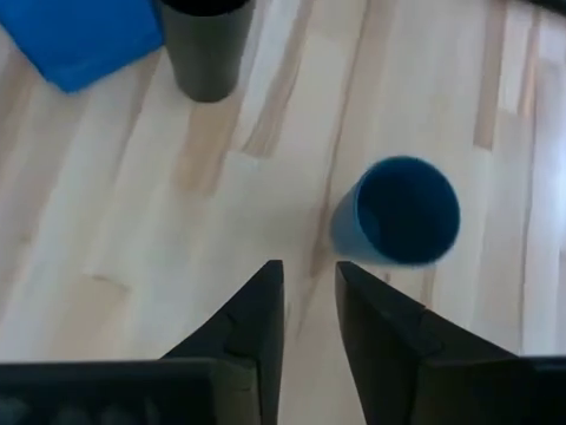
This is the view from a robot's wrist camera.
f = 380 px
(1) How much distance separates the camera from the spot at <416, 85>?
Solution: That's 40.7 centimeters.
(2) The spot at <422, 138> — depth?
Solution: Depth: 39.5 centimeters.
(3) is the blue cup at <396, 213> closer than 60 centimeters to the camera
Solution: yes
